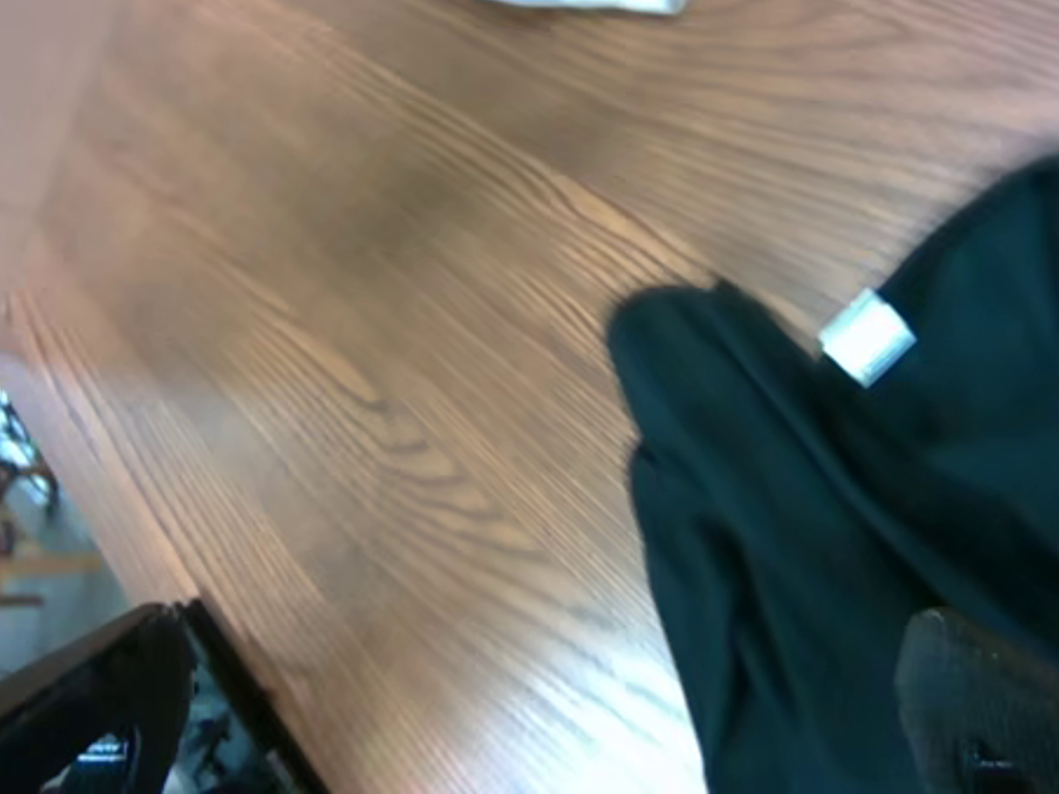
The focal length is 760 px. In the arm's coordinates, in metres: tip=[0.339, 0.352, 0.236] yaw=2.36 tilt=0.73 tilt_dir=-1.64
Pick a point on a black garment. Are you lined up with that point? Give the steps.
Black garment: at (1048, 486)
Spot straight below the gripper: (847, 513)
Error right in the picture ≈ 0.066 m
Error up in the picture ≈ 0.013 m
Picture right, in the arm's axes = (cos(yaw), sin(yaw)) = (cos(2.36), sin(2.36)) = (-0.710, 0.704)
Picture up, in the arm's axes = (-sin(yaw), cos(yaw)) = (-0.704, -0.710)
Move = error right × picture right + error up × picture up = 0.066 × (-0.710, 0.704) + 0.013 × (-0.704, -0.710) = (-0.056, 0.037) m
New position = tip + move = (0.339, 0.352) + (-0.056, 0.037) = (0.283, 0.389) m
Distance to move = √((-0.056)² + 0.037²) = 0.067 m
Lined up (within 0.02 m)? 0.067 ≥ 0.02, so no
